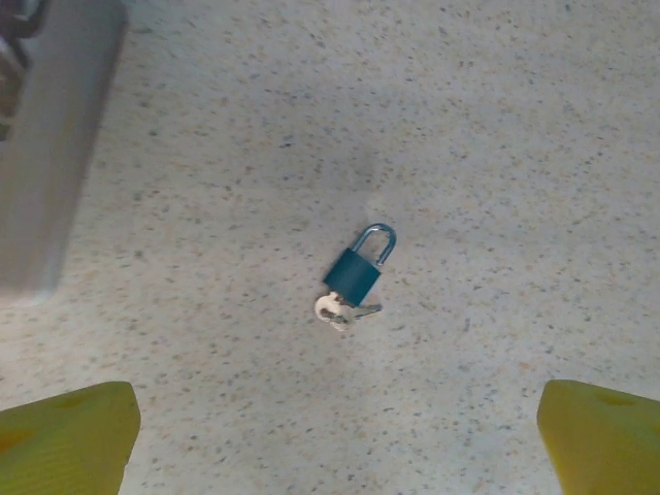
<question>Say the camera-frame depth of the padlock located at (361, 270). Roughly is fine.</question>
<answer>225 millimetres</answer>
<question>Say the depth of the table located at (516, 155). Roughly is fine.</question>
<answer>265 millimetres</answer>
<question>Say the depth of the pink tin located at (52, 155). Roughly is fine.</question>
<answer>174 millimetres</answer>
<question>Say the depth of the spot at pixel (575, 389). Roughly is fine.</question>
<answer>83 millimetres</answer>
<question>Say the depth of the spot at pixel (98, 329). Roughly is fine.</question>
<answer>206 millimetres</answer>
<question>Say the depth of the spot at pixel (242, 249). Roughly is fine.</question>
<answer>225 millimetres</answer>
